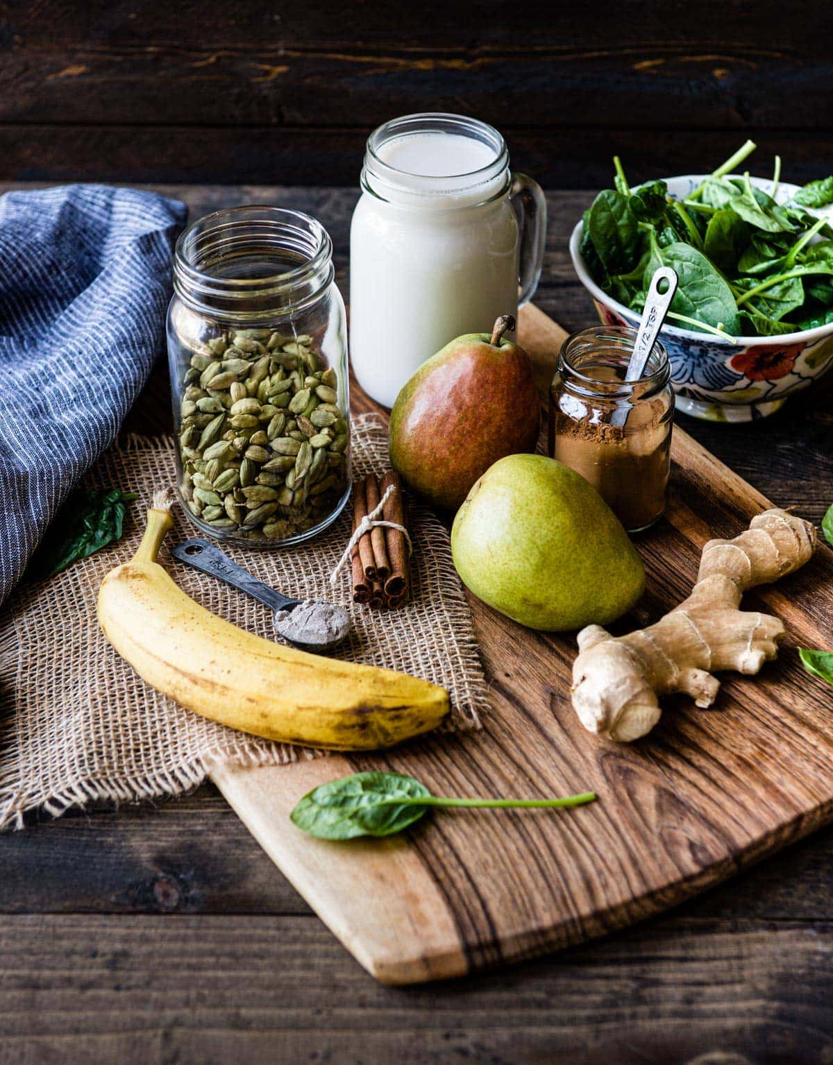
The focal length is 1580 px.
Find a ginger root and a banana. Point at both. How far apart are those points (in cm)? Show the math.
Ginger root: at (691, 633), depth ≈ 64.5 cm
Banana: at (251, 666), depth ≈ 62.1 cm
Gap across the image ≈ 17.8 cm
Depth gap = 64.5 - 62.1 = 2.4 cm
Straight-line distance = sqrt(gap across the image^2 + depth gap^2) = sqrt(17.8^2 + 2.4^2) = 18.0 cm
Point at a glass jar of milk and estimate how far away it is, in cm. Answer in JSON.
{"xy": [436, 244], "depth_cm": 73.0}
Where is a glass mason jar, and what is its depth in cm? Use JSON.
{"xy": [260, 376], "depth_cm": 69.0}
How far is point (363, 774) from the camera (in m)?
0.604
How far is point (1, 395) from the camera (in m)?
0.751
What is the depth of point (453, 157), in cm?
74.9
